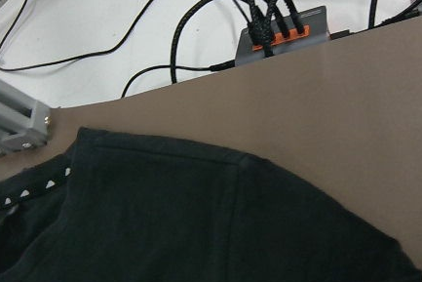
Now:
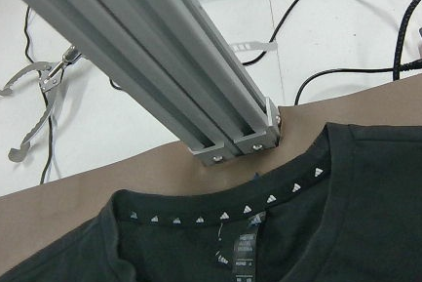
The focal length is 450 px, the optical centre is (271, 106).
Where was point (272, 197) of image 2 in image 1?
[26, 192]
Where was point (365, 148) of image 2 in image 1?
[101, 154]
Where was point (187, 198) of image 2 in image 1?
out of view
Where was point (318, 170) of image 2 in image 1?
[68, 170]
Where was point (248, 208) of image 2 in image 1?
[8, 200]
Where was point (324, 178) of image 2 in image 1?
[72, 177]
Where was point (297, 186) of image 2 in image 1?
[51, 183]
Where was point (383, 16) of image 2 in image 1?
[225, 12]
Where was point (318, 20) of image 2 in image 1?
[172, 12]
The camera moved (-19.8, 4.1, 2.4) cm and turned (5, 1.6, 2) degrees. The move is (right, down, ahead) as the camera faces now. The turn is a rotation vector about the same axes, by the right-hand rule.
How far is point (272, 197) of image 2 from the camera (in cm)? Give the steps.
In image 1: (26, 192)
Lens distortion: small
Corrected for the turn = (26, 192) rotated by (-5, -1.6, -2) degrees = (8, 244)
Parallax in x = 8 - 272 = -264 px
Pixels from centre = 8 - 271 = -263 px
Depth = (focal length * move right - pixels from centre * move ahead) / parallax = (450 * (-19.8) - (-263) * 2.4) / (-264) = (-8910 - (-631.2)) / (-264) = -8278.8 / (-264) = 31.4 cm
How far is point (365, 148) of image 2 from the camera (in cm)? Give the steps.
In image 1: (101, 154)
Lens distortion: small
Corrected for the turn = (101, 154) rotated by (-5, -1.6, -2) degrees = (87, 201)
Parallax in x = 87 - 365 = -278 px
Pixels from centre = 87 - 271 = -184 px
Depth = (focal length * move right - pixels from centre * move ahead) / parallax = (450 * (-19.8) - (-184) * 2.4) / (-278) = (-8910 - (-441.6)) / (-278) = -8468.4 / (-278) = 30.5 cm
